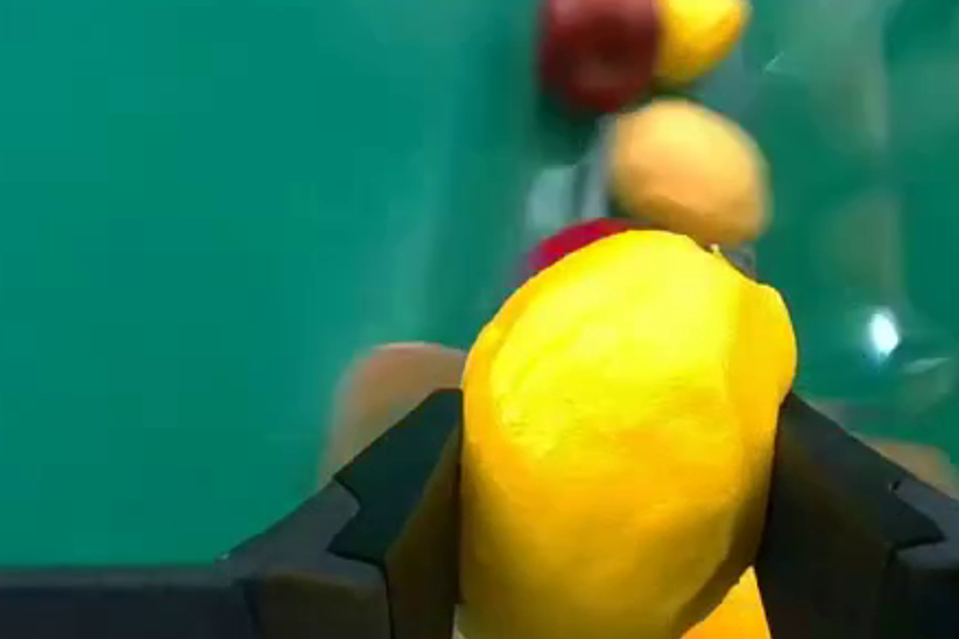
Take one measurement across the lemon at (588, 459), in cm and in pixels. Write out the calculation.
Physical span ~ 3.7 cm
Endpoints: (462, 457), (771, 464)
Span in pixels = sqrt((771 - 462)**2 + (464 - 457)**2) = 309 px
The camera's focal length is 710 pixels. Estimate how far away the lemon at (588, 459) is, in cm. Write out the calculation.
Depth = focal length * physical span / span in pixels = 710 * 3.7 / 309 = 8.5 cm
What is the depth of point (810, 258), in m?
0.40
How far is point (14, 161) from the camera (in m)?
0.27
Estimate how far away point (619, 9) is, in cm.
31.3
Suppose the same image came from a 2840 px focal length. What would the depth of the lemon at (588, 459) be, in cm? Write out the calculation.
Depth = focal length * physical span / span in pixels = 2840 * 3.7 / 309 = 34.0 cm
